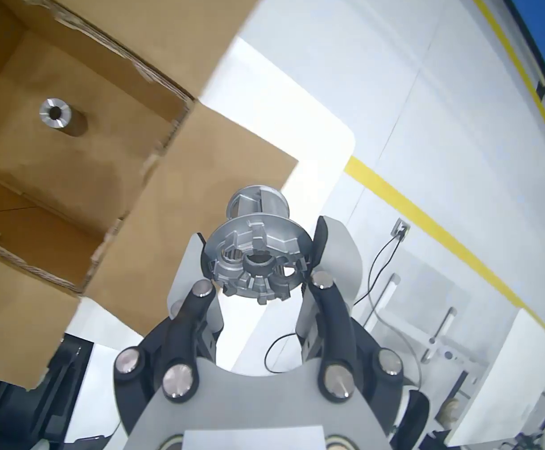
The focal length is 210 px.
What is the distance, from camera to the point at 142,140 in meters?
0.340

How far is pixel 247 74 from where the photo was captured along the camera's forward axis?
1.244 feet

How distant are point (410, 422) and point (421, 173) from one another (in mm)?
1439

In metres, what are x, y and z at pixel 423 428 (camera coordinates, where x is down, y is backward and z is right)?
(1.170, -1.161, 0.872)

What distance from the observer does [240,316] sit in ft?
1.443

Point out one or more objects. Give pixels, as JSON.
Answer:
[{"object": "ribbed cast-metal flanged hub", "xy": [257, 260]}]

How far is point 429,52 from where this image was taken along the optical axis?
124.4 cm

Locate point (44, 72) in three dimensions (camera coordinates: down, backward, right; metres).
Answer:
(-0.226, -0.284, -0.339)

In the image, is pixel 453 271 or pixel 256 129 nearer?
pixel 256 129

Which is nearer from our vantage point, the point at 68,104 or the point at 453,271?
the point at 68,104

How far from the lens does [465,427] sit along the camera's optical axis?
694 millimetres

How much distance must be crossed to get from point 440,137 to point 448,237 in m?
0.686

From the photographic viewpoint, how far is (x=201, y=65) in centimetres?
20.4

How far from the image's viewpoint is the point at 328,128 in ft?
1.462

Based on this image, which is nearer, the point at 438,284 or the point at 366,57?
the point at 366,57

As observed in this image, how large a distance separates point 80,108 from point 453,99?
6.356 feet

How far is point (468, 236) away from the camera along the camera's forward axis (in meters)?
1.572

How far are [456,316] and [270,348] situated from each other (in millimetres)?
1524
